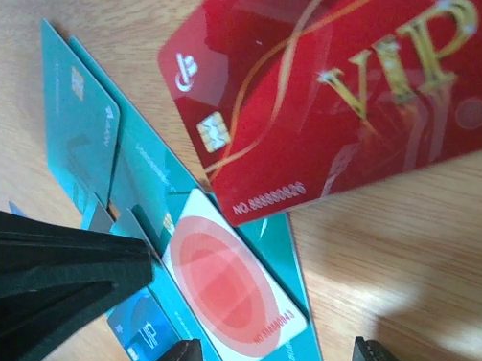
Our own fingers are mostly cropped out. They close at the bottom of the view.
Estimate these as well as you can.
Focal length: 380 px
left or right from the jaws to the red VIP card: right
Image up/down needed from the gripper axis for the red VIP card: up
